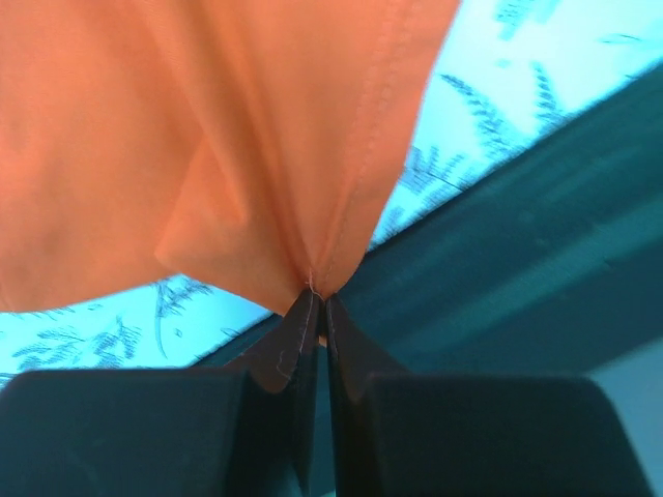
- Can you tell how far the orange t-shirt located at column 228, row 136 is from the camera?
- around 127 millimetres
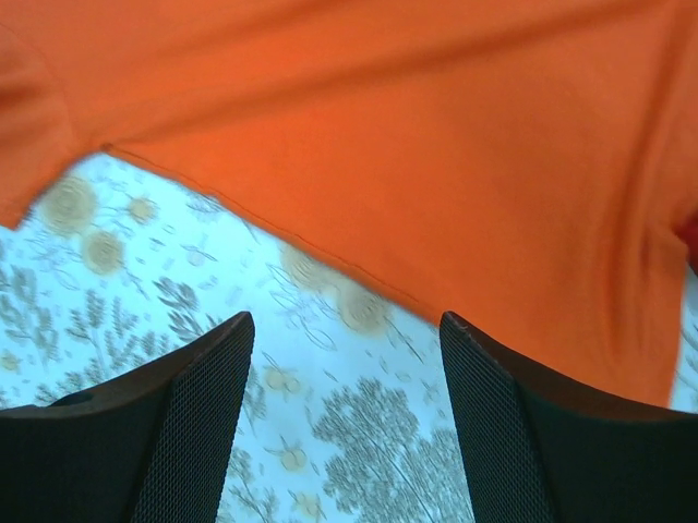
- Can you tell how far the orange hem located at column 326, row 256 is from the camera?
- around 249 millimetres
